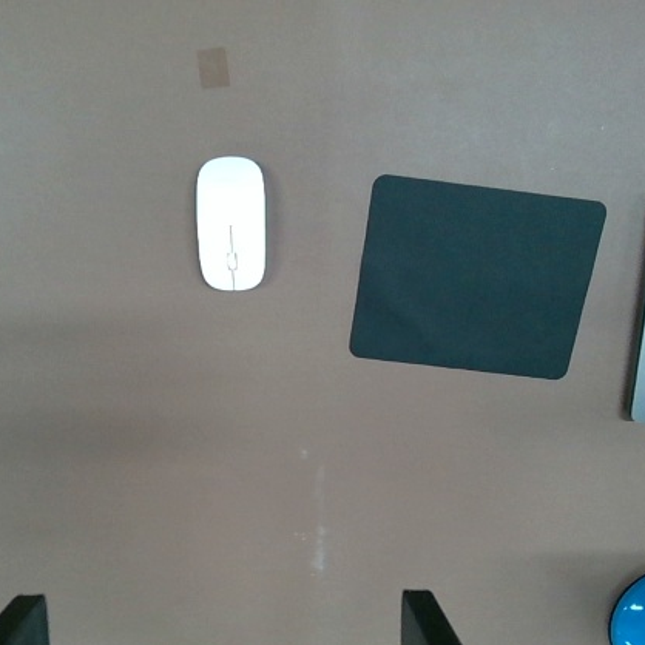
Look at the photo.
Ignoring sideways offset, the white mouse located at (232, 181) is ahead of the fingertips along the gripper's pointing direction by 36 cm.
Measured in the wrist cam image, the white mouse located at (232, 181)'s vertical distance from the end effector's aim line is 20 cm up.
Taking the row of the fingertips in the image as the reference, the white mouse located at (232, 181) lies above it.
